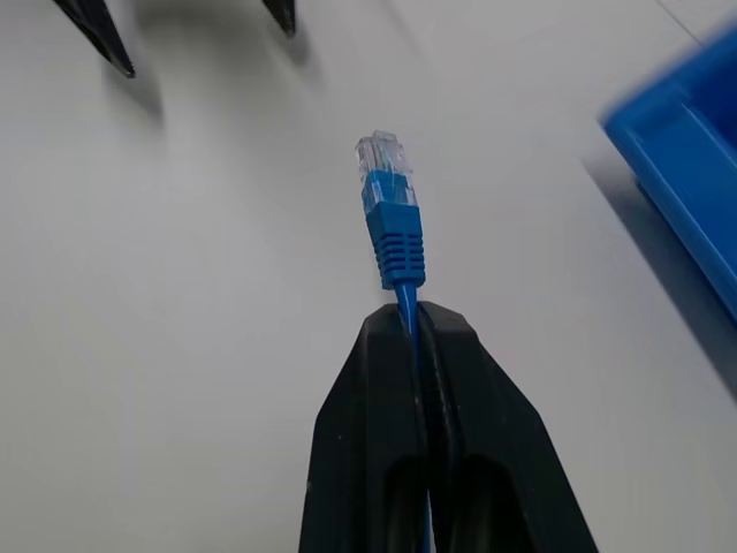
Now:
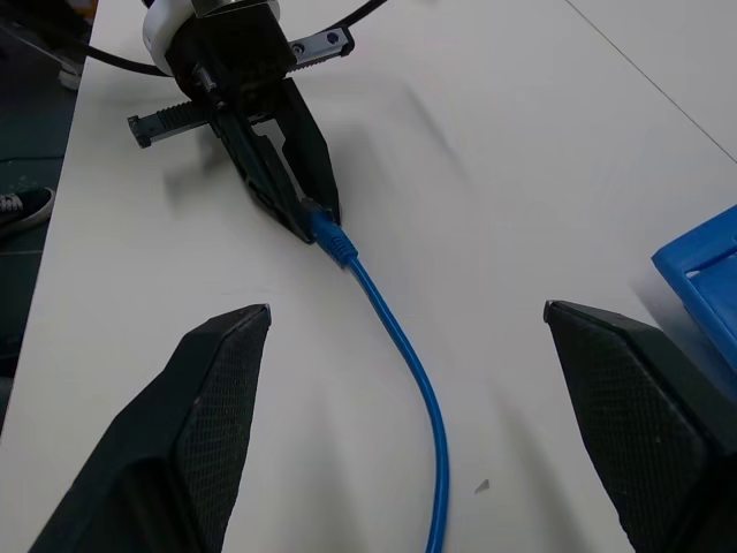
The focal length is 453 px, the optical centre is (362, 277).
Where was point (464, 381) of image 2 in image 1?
hidden
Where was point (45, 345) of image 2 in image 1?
out of view
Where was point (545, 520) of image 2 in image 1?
hidden
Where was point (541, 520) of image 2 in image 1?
hidden
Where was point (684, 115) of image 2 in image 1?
out of view
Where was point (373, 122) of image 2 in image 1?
out of view
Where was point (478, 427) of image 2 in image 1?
hidden
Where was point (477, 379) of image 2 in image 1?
hidden
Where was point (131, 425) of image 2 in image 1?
on the gripper
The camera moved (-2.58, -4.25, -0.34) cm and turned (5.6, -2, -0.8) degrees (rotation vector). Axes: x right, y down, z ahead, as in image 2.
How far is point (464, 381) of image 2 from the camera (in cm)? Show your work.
Match in image 1: hidden, so can't triangulate
Depth by eye: about 18.6 cm
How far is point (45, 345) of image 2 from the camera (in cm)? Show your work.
Match in image 1: out of view, so can't triangulate
Depth by eye: about 19.2 cm
